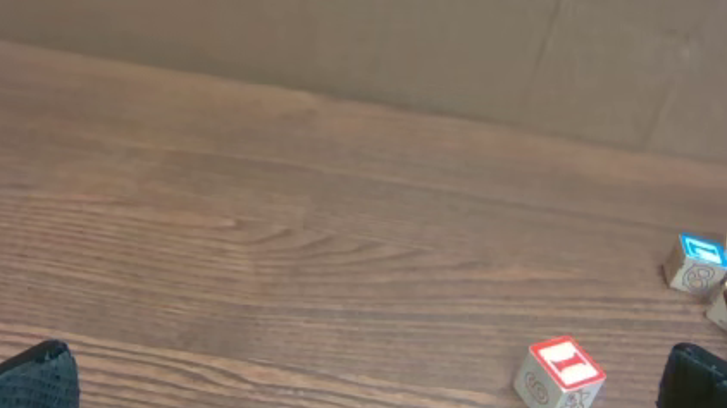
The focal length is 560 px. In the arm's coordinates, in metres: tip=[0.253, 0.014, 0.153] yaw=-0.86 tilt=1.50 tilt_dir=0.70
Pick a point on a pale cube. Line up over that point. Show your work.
Pale cube: at (559, 379)
Spot straight below the gripper: below the picture
Offset right in the picture ≈ 0.125 m
Offset up in the picture ≈ 0.125 m
Picture right, in the arm's axes = (cos(yaw), sin(yaw)) = (cos(-0.86), sin(-0.86)) = (0.652, -0.758)
Picture up, in the arm's axes = (-sin(yaw), cos(yaw)) = (0.758, 0.652)
Move = offset right * picture right + offset up * picture up = 0.125 * (0.652, -0.758) + 0.125 * (0.758, 0.652) = (0.176, -0.013) m
Goal = tip + move = (0.253, 0.014) + (0.176, -0.013) = (0.429, 0.001) m
Length of the move = sqrt(0.176^2 + (-0.013)^2) = 0.176 m
Lined up before moving (within 0.02 m)? 0.176 >= 0.02, so no
